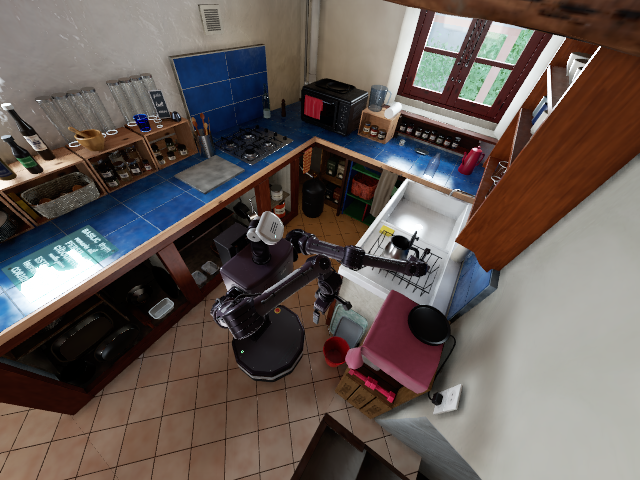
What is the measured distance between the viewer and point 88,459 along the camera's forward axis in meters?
1.462

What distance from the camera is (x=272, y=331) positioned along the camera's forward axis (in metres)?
1.794

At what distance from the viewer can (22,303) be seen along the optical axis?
3.785 ft

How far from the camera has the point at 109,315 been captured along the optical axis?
1.971 meters

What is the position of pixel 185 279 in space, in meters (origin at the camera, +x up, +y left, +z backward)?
(-0.305, 1.038, -1.879)

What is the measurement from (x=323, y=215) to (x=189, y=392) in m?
2.151

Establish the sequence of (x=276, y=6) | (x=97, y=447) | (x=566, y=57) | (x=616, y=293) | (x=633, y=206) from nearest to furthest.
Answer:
(x=616, y=293) < (x=633, y=206) < (x=566, y=57) < (x=97, y=447) < (x=276, y=6)

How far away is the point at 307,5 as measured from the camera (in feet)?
7.798

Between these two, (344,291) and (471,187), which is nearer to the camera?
(344,291)

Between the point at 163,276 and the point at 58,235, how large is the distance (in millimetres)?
745

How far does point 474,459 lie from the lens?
615 mm

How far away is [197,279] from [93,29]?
71.88 inches

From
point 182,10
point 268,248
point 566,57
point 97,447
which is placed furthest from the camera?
point 182,10

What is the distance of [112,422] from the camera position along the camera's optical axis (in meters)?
1.583

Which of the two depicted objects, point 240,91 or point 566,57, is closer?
point 566,57

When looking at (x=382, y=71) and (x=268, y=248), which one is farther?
(x=382, y=71)

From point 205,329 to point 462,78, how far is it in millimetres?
3198

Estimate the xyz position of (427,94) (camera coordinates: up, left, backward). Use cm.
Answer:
(148.3, -109.6, -248.2)

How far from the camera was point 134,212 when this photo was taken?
1601 mm

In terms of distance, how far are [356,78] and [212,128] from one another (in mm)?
1578

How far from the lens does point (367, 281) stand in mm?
1439

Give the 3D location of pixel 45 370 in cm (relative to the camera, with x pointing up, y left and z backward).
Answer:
(-84.7, 178.2, -158.0)

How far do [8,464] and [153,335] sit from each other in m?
0.908
